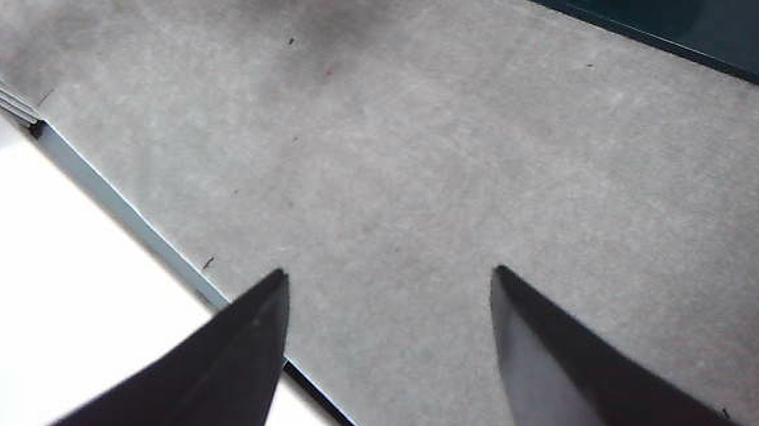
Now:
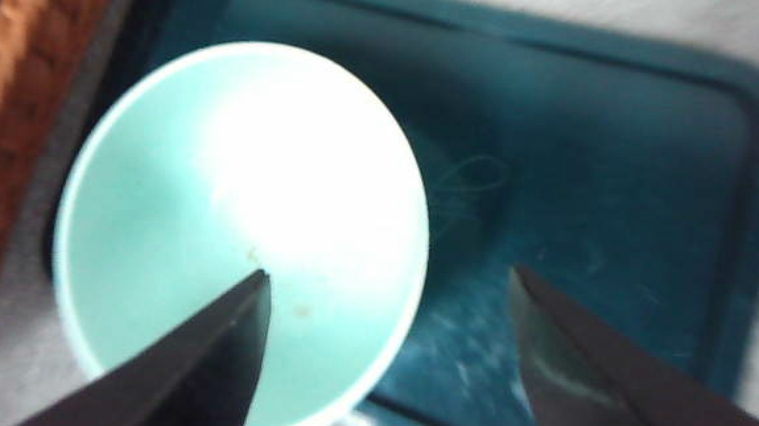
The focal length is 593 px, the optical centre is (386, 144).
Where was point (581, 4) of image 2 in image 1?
out of view
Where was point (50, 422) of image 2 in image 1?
on the gripper
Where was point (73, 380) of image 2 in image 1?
[423, 5]
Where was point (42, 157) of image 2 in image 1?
out of view
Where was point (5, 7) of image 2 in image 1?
out of view
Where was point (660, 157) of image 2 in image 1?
out of view
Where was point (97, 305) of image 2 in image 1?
out of view
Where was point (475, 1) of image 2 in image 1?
out of view
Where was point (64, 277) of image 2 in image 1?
out of view
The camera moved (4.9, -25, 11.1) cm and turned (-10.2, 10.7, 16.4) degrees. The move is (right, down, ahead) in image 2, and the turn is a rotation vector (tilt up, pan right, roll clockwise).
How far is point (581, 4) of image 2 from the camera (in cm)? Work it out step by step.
In image 1: out of view, so can't triangulate
Depth ~ 22.7 cm
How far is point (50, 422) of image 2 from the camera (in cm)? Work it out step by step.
In image 1: it moves with the camera, so can't triangulate
Depth ~ 7.2 cm
